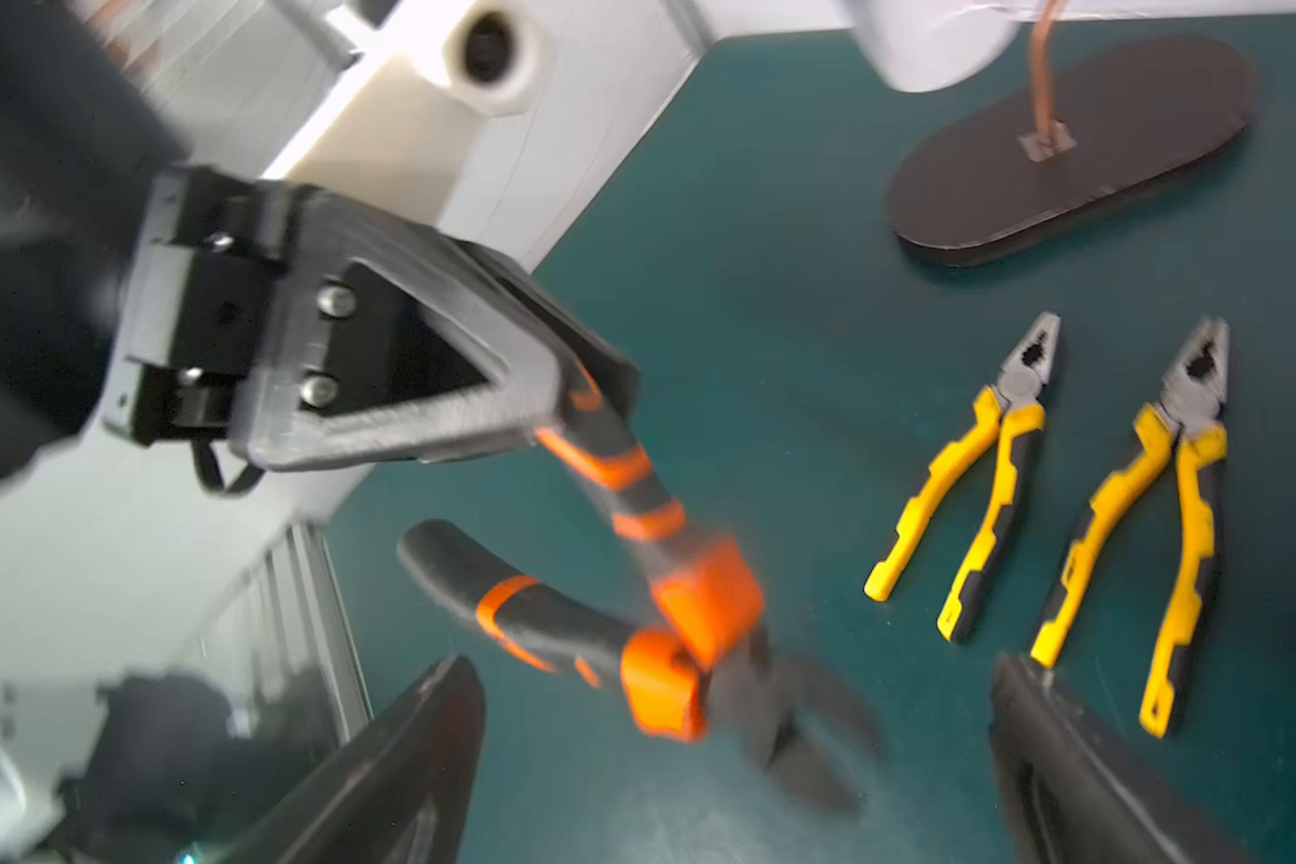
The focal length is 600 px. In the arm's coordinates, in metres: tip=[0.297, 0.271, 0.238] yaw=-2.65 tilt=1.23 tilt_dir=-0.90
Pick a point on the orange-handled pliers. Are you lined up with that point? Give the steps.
Orange-handled pliers: at (679, 606)
Going straight down, the gripper lands at: (977, 843)
Offset right in the image ≈ -0.016 m
Offset up in the image ≈ 0.021 m
Image right, in the arm's axes = (cos(yaw), sin(yaw)) = (cos(-2.65), sin(-2.65)) = (-0.882, -0.472)
Image up, in the arm's axes = (-sin(yaw), cos(yaw)) = (0.472, -0.882)
Move = offset right × image right + offset up × image up = -0.016 × (-0.882, -0.472) + 0.021 × (0.472, -0.882) = (0.024, -0.011) m
New position = tip + move = (0.297, 0.271) + (0.024, -0.011) = (0.321, 0.260) m
Distance to move = √(0.024² + (-0.011)²) = 0.026 m
Lined up (within 0.02 m)? 0.026 ≥ 0.02, so no
